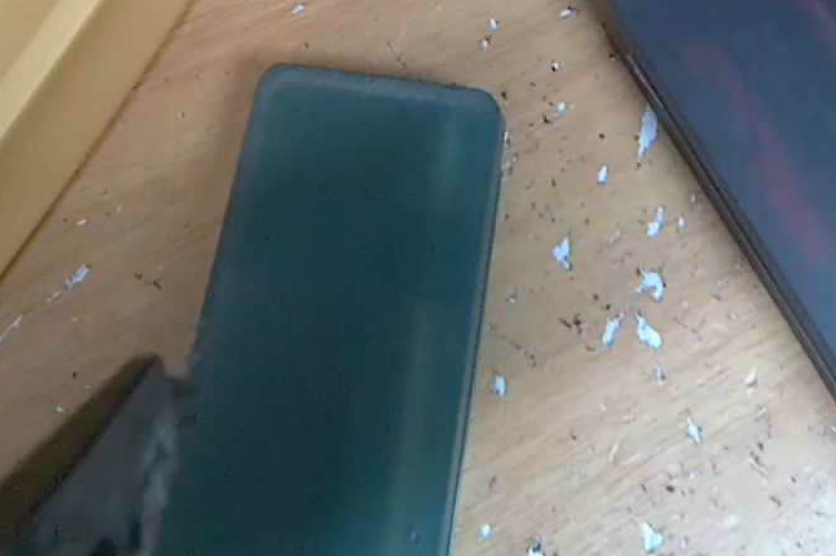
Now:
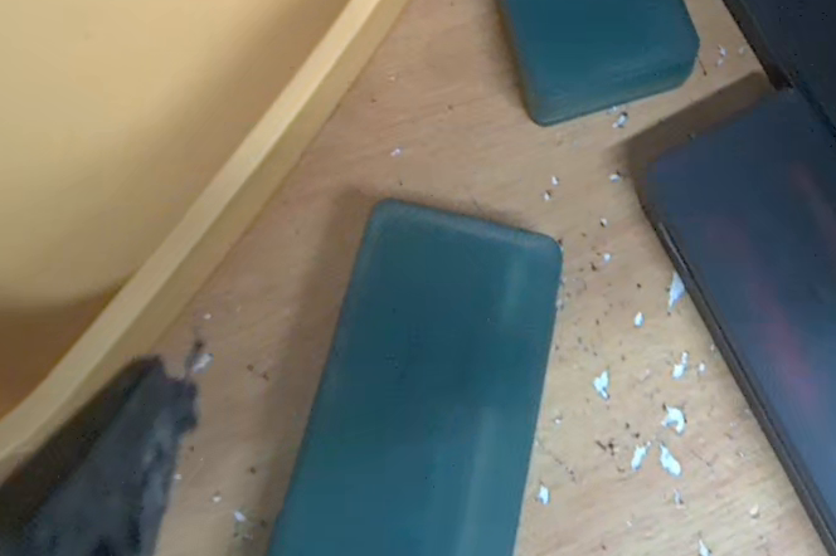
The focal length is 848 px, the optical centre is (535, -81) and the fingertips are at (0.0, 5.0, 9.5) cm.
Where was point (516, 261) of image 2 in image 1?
[446, 122]
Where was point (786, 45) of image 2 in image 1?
out of view
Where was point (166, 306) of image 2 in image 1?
out of view
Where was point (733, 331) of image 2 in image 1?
[722, 175]
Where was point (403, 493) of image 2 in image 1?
[323, 408]
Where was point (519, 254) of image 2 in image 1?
[448, 115]
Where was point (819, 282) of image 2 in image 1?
[825, 111]
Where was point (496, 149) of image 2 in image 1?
out of view
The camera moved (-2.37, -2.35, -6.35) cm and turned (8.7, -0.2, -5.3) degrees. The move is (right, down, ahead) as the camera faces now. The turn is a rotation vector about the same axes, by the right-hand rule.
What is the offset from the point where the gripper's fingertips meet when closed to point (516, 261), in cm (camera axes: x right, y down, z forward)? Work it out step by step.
In image 1: (446, 122)
Lens distortion: small
Without the rotation = (446, 122) rotated by (-8.7, 0.2, 5.3) degrees = (419, 254)
Disparity in x = 419 - 516 = -97 px
Pixels from centre = 419 - 535 = -116 px
Depth = (focal length · move right - pixels from centre · move ahead) / disparity = (848 · (-2.37) - (-116) · (-6.35)) / (-97) = (-2009.76 - 736.6) / (-97) = -2746.36 / (-97) = 28.3 cm
Right of the camera ≈ -0.6 cm
Down from the camera ≈ 10.7 cm
From the fingertips = (right, down, depth) - fingertips = (-0.6, 10.7, 28.3) - (0.0, 5.0, 9.5) = (-0.6, 5.7, 18.8) cm
Between the fingers? no
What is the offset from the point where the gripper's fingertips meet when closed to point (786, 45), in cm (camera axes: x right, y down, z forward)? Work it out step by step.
In image 1: out of view, so can't triangulate
Depth ≈ 32.5 cm
Right of the camera ≈ 9.6 cm
Down from the camera ≈ 4.5 cm
From the fingertips = (right, down, depth) - fingertips = (9.6, 4.5, 32.5) - (0.0, 5.0, 9.5) = (9.6, -0.5, 23.0) cm
Between the fingers? no
